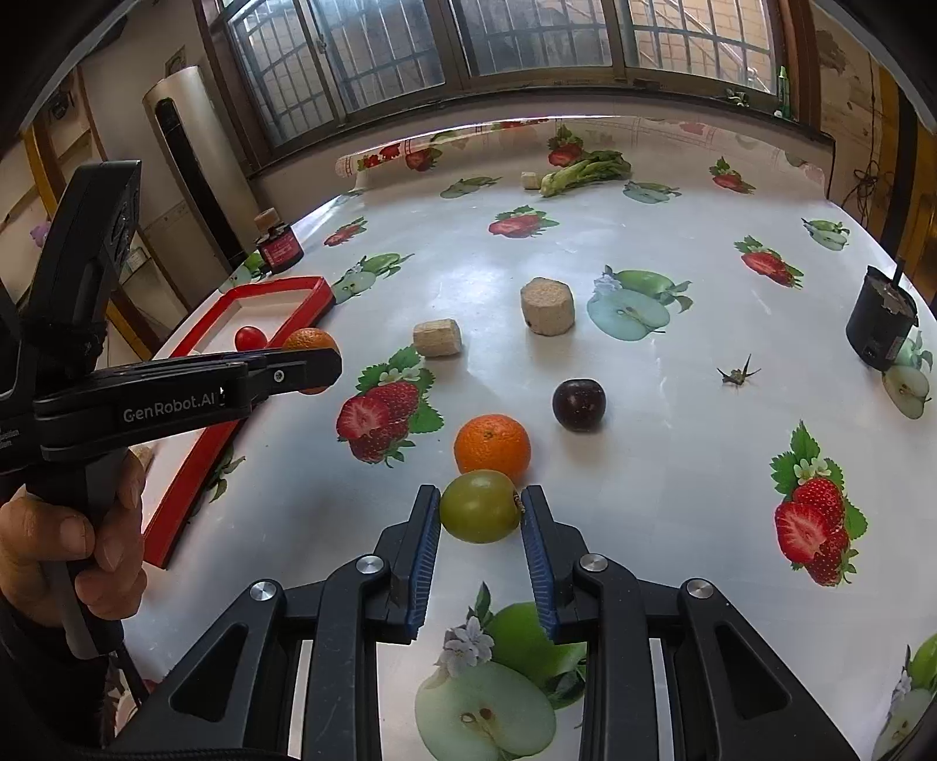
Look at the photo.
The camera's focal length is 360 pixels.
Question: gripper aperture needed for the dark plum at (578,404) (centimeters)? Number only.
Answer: 3

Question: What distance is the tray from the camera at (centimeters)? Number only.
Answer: 30

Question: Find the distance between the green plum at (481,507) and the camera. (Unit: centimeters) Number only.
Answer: 11

